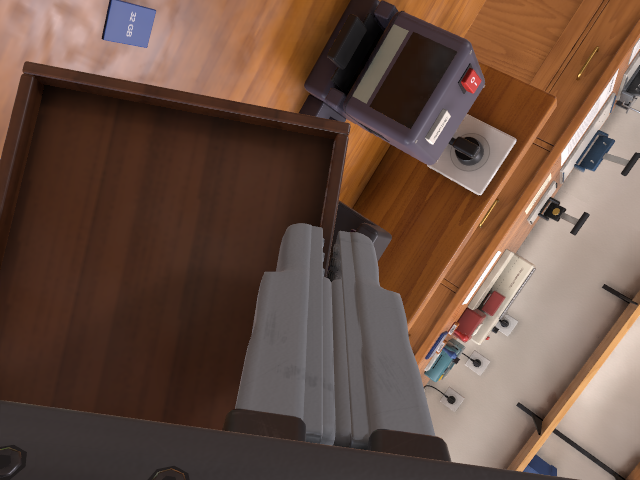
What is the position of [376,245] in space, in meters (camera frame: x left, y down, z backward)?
(-0.062, 0.006, -0.565)

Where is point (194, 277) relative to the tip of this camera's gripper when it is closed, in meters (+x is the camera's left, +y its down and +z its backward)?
(0.039, 0.003, -0.006)

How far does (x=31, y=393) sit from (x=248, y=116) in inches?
4.11

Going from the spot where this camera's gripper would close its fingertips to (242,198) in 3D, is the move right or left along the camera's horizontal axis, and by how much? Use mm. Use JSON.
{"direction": "left", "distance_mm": 25}

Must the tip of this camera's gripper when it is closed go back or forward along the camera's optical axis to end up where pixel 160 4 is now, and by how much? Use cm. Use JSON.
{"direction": "forward", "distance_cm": 16.9}

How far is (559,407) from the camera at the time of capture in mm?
2038

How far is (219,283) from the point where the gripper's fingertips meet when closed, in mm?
33

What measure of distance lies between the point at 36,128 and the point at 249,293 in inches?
3.28

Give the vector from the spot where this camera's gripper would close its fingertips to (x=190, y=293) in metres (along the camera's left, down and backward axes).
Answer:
(0.040, 0.008, -0.005)

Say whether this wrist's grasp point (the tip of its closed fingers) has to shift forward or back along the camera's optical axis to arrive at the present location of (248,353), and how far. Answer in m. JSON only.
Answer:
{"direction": "back", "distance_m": 0.060}

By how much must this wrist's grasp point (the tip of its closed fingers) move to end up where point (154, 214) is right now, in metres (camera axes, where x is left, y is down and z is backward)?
(0.052, -0.017, -0.007)

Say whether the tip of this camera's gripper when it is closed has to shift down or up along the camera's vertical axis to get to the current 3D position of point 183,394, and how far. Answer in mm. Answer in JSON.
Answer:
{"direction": "down", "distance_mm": 38}

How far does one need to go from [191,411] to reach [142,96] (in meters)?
0.096

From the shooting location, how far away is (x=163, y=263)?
0.159 meters

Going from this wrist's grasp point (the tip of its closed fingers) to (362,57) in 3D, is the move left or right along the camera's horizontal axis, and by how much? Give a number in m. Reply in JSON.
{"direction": "right", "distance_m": 0.039}

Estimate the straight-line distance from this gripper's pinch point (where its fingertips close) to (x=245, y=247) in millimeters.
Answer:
26

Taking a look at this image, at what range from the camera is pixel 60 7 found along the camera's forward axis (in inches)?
10.89

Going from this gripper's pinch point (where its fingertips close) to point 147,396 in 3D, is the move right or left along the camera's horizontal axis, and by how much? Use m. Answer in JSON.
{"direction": "left", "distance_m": 0.052}

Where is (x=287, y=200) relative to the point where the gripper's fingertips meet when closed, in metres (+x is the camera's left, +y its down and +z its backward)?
(0.011, -0.021, -0.011)

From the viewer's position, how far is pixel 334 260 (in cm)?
14.1
